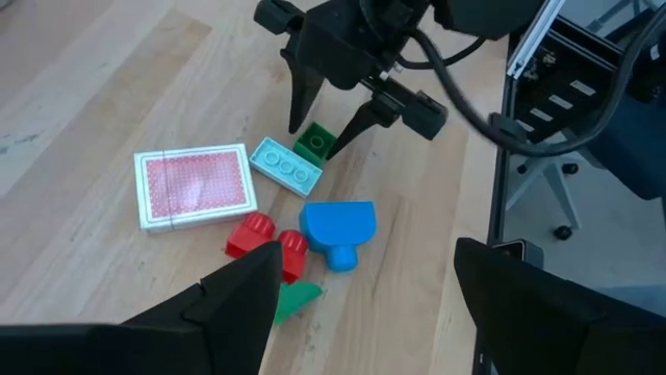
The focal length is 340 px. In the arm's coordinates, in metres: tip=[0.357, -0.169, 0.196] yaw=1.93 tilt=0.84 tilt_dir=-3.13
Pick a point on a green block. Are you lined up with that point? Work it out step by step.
Green block: pixel (313, 145)
Going straight down, the gripper lands at: (263, 306)
Gap right in the picture ~ 0.031 m
Gap up in the picture ~ 0.149 m
Picture right, in the arm's axes = (cos(yaw), sin(yaw)) = (cos(1.93), sin(1.93)) = (-0.352, 0.936)
Picture up, in the arm's axes = (-sin(yaw), cos(yaw)) = (-0.936, -0.352)
Move = gap right * picture right + gap up * picture up = 0.031 * (-0.352, 0.936) + 0.149 * (-0.936, -0.352) = (-0.150, -0.023) m
New position = tip + move = (0.357, -0.169) + (-0.150, -0.023) = (0.207, -0.192) m
Length of the move = sqrt((-0.150)**2 + (-0.023)**2) = 0.152 m
Lined up (within 0.02 m)? 0.152 >= 0.02, so no
